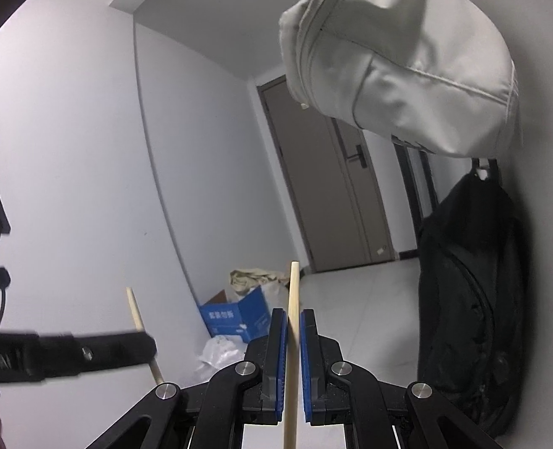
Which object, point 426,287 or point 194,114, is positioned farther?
point 194,114

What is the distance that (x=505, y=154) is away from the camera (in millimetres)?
150

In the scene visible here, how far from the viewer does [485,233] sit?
0.679 ft

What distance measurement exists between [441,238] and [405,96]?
168mm

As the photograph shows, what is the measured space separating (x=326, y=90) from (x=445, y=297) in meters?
0.237

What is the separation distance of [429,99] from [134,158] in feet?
4.395

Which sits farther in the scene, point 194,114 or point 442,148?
point 194,114

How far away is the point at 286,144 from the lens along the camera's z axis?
2.421 meters

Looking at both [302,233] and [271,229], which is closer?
[271,229]

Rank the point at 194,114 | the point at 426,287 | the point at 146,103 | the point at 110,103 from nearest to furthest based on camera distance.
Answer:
the point at 426,287 → the point at 110,103 → the point at 146,103 → the point at 194,114

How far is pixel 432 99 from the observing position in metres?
0.165

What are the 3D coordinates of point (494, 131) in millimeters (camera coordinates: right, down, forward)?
(158, -75, 132)

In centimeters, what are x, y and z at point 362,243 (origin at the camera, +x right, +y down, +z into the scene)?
(78.5, 16.9, 228.9)

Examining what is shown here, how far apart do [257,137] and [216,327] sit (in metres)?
1.732

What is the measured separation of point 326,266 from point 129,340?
8.143 ft

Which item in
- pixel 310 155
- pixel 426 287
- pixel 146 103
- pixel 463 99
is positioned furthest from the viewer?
pixel 310 155

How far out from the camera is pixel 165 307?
1.142 m

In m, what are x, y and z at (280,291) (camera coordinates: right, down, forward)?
(0.020, 0.389, 1.468)

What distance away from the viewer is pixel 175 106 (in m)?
1.501

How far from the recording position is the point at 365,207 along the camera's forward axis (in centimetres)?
220.6

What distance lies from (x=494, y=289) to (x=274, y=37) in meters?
2.858

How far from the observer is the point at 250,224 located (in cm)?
196.2

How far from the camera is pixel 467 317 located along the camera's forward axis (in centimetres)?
19.0
